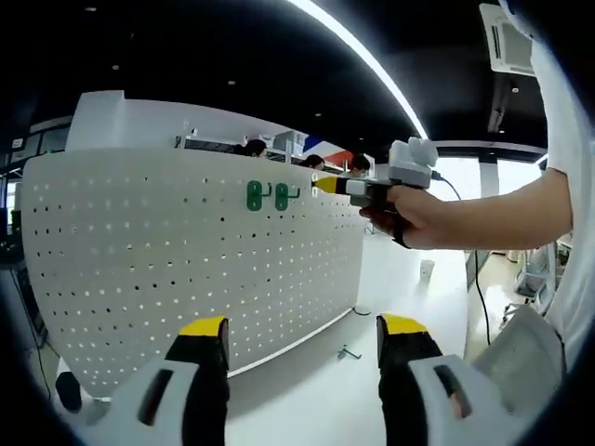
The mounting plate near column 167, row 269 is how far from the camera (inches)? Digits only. 7.9
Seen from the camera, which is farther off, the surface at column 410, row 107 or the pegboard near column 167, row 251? surface at column 410, row 107
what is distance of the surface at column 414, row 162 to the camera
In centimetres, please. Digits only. 22.8
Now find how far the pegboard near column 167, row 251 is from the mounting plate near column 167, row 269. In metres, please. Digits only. 0.024
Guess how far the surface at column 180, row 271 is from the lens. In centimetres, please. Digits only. 21.2
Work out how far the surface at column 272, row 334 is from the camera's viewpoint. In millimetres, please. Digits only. 331
